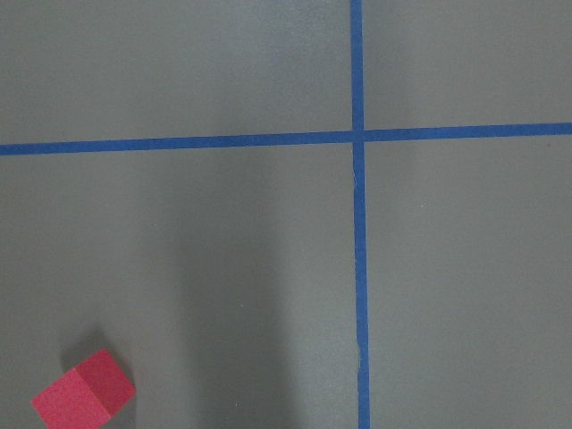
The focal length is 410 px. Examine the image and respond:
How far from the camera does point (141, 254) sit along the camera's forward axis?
37.8 centimetres

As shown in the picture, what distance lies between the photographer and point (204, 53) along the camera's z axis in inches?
14.61

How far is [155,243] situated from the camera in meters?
0.377

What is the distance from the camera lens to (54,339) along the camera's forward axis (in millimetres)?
384

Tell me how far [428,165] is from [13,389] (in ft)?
1.428

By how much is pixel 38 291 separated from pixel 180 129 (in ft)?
0.664

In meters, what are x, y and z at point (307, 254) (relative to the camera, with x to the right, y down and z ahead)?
(0.019, 0.037, 0.369)

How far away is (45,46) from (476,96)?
1.289ft

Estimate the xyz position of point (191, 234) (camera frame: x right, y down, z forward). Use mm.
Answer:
(-86, 20, 375)

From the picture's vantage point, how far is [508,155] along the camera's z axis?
356 millimetres

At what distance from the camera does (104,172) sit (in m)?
0.379

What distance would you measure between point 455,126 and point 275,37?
176 millimetres

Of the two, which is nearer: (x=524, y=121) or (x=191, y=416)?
(x=524, y=121)

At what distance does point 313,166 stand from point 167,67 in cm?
16.0

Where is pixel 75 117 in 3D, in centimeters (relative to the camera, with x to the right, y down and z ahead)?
(-19.4, -8.8, 38.0)

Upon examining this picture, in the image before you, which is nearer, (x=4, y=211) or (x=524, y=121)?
(x=524, y=121)

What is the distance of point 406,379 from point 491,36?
12.14 inches

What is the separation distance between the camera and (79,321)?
38.2 cm

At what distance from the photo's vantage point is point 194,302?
1.233 feet

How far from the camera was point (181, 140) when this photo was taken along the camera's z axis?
0.374m
